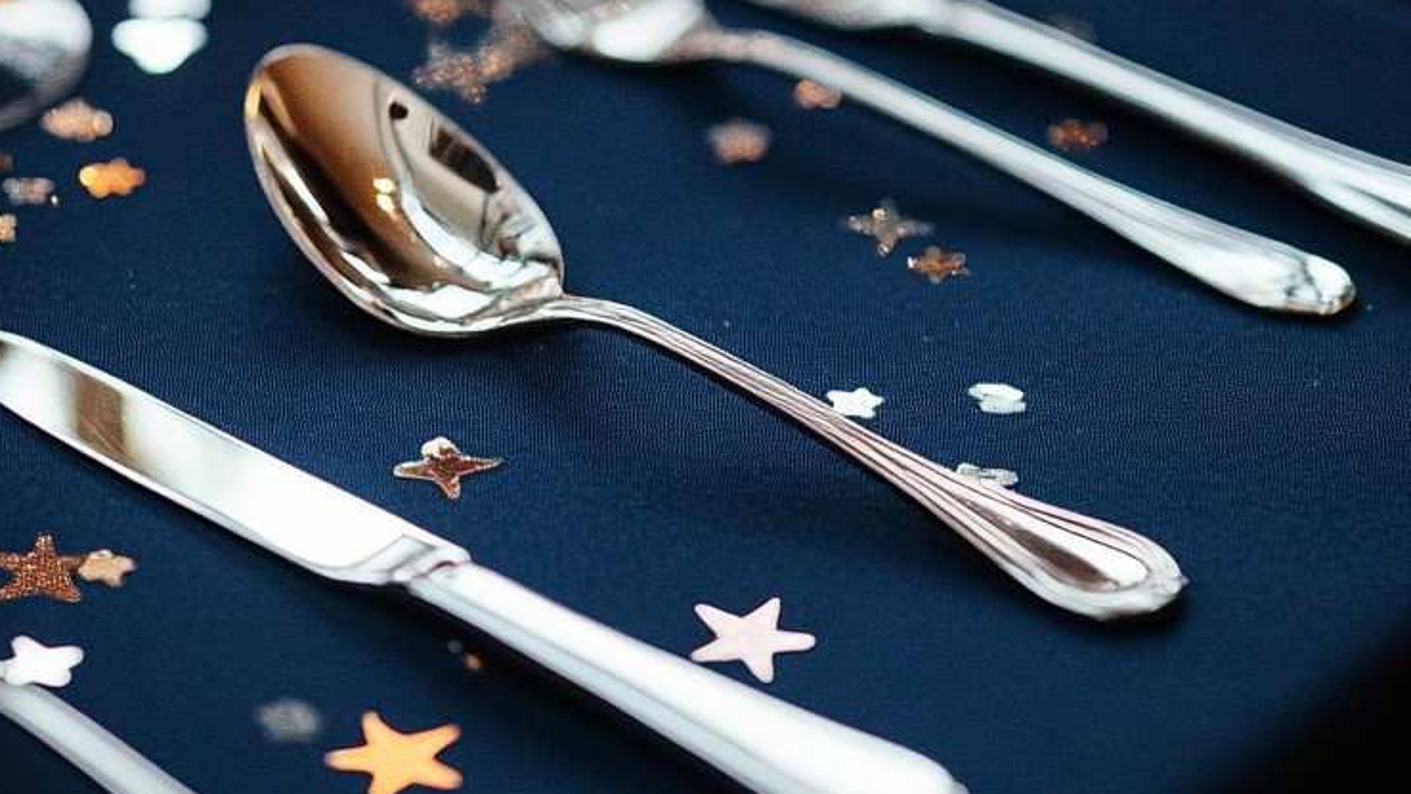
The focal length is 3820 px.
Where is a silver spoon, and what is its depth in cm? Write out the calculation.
Pixel: (507, 276)
Edges: (245, 115), (1163, 601)
Size in pixels = sqrt((1163 - 245)^2 + (601 - 115)^2) = 1039 px
Real size ≈ 16.9 cm
Distance = focal length * real size / size in pixels = 3820 * 16.9 / 1039 = 62.1 cm
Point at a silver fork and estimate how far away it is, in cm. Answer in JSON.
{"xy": [675, 27], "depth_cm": 68.0}
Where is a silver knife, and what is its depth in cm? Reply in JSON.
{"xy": [480, 601], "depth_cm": 55.2}
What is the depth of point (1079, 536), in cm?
57.0
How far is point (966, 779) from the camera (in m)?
0.538
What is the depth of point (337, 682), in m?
0.555
